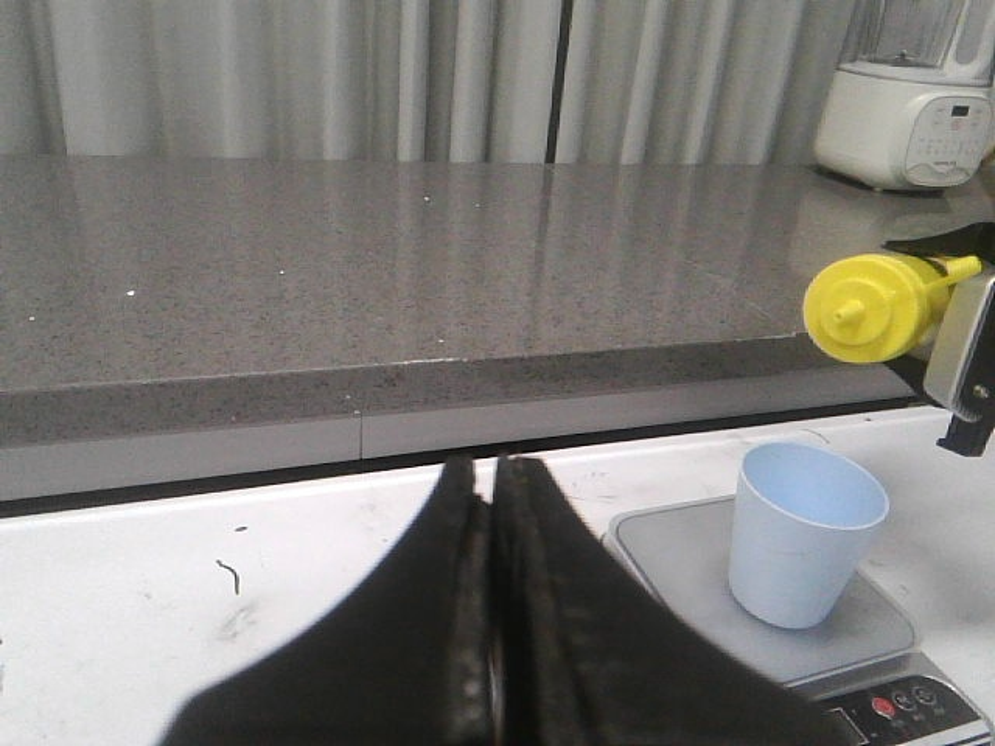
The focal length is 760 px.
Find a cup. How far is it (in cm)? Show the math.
Location: (813, 496)
Edges: (752, 612), (832, 452)
Apparent size = √((832 − 752)² + (612 − 452)²) = 179 px
Real size ≈ 10.2 cm
Depth = focal length × real size ÷ apparent size = 760 × 10.2 ÷ 179 = 43.3 cm
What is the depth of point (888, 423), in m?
0.729
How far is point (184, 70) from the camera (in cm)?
104.2
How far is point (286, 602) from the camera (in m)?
0.469
